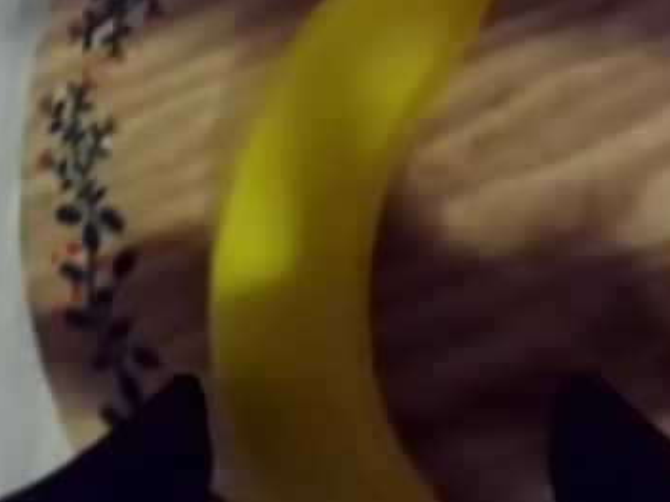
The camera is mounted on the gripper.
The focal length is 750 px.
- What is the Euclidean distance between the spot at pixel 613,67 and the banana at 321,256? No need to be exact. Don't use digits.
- seventy-one millimetres
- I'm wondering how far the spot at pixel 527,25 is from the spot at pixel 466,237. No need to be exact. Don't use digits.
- forty-six millimetres
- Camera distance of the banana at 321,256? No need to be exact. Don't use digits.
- one hundred thirty-three millimetres
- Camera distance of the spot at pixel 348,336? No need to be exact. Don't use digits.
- one hundred thirty-nine millimetres
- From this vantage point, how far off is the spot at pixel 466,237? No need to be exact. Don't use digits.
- one hundred fifty-five millimetres
